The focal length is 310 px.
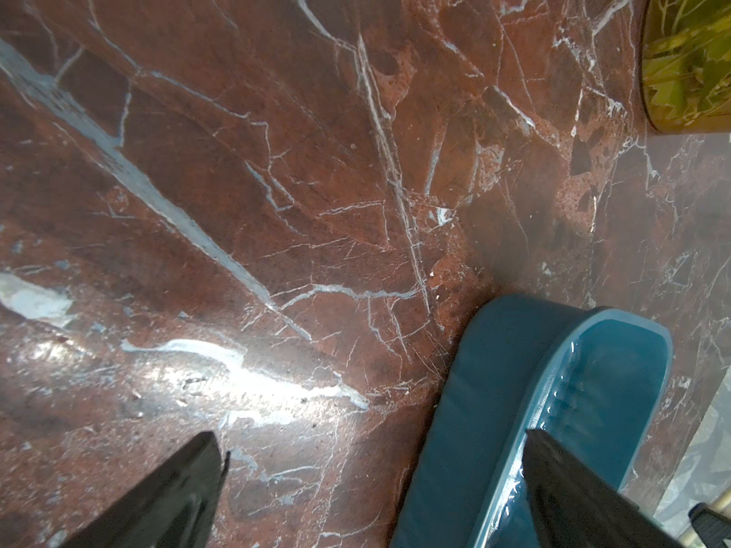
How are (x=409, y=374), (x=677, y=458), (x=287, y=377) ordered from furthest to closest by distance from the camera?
1. (x=677, y=458)
2. (x=409, y=374)
3. (x=287, y=377)

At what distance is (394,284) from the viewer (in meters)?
0.173

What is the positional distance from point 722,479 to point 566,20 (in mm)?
821

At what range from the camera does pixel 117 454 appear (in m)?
0.131

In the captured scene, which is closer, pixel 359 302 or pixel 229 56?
pixel 229 56

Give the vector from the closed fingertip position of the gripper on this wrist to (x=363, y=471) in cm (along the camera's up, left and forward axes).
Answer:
(-6.8, 0.3, 10.2)

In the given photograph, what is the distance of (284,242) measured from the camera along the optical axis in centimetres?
14.1

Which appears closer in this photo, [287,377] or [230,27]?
[230,27]

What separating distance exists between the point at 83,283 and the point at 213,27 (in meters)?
0.098

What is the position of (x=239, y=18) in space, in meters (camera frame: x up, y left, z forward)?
(0.088, 0.046, 0.114)

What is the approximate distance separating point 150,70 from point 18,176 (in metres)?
0.052

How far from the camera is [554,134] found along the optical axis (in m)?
0.201

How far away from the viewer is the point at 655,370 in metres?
0.214

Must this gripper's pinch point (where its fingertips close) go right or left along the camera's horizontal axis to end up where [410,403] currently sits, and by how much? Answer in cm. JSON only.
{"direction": "right", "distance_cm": 2.8}

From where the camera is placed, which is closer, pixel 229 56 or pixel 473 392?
pixel 229 56

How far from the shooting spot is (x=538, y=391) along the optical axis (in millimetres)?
142

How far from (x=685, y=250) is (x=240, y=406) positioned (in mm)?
469

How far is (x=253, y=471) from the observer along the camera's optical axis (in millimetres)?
162

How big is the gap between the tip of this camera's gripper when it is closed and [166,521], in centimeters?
5.4

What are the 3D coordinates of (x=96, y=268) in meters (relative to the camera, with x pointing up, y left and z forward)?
(0.002, 0.097, 0.113)

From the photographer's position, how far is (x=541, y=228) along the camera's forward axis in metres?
0.218

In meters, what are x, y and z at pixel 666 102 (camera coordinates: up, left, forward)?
(0.122, -0.230, 0.230)

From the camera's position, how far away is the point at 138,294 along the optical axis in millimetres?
121

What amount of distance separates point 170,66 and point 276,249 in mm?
71

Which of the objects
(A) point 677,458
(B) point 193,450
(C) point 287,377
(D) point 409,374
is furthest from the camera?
(A) point 677,458

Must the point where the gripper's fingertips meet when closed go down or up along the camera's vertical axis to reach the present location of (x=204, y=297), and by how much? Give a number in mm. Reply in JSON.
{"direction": "up", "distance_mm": 41}

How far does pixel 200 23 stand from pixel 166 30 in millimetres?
11
